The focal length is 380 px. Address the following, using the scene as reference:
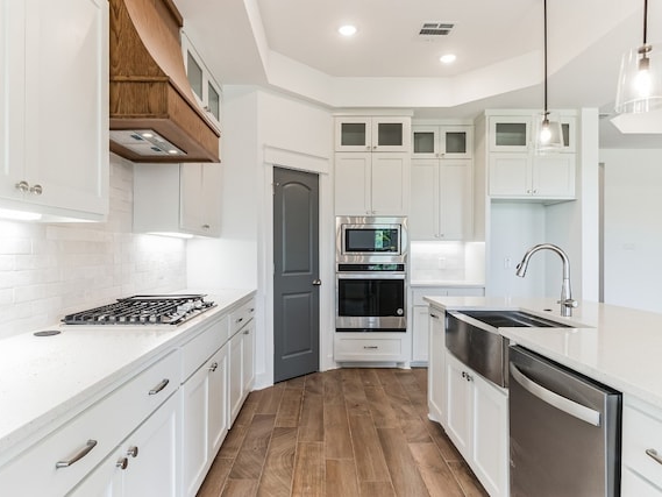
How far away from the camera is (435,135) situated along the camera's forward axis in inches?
177

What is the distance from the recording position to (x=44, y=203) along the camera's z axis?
1.19m

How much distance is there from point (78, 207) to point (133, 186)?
3.96 feet

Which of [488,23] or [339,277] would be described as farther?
[339,277]

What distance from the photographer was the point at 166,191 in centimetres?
248

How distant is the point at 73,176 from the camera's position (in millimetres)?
1343

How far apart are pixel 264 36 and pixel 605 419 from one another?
3338 mm

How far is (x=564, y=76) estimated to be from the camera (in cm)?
335

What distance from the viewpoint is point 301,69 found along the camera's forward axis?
370 cm

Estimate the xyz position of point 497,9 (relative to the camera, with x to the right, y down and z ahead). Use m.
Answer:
(1.26, -1.80, 2.91)

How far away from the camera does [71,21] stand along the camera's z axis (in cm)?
133

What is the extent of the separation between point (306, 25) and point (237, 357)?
264 centimetres

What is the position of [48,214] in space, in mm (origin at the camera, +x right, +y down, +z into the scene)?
(-929, -111, 1246)

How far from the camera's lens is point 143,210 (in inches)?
97.1

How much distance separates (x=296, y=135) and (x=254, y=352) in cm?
211

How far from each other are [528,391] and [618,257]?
17.4 feet

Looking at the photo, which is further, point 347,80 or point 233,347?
point 347,80

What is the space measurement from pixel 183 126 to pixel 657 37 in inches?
131

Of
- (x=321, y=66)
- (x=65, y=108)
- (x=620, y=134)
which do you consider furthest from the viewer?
(x=620, y=134)

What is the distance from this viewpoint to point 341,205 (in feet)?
13.5

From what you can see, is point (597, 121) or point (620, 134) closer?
point (597, 121)

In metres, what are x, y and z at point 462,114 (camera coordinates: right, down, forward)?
(1.47, -1.50, 4.30)

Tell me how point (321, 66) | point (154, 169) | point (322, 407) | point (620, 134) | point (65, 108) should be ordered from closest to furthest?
point (65, 108) → point (154, 169) → point (322, 407) → point (321, 66) → point (620, 134)
